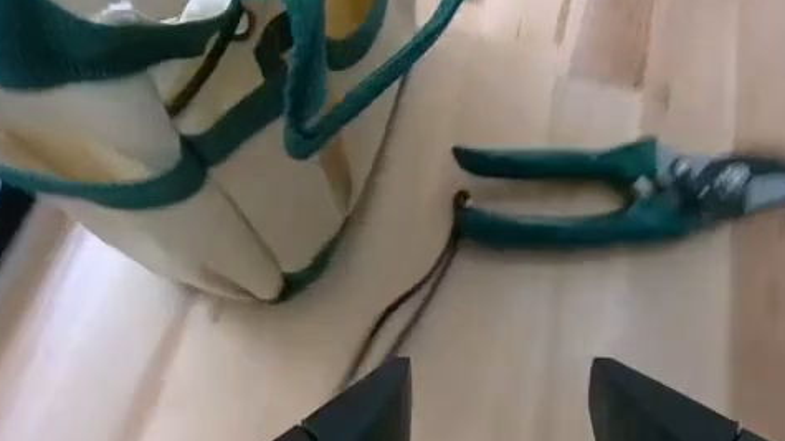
the bag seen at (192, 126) L/R of the gripper - left
the bag distance along gripper axis - 4 cm
EE vertical move in image to aim at the bag - up
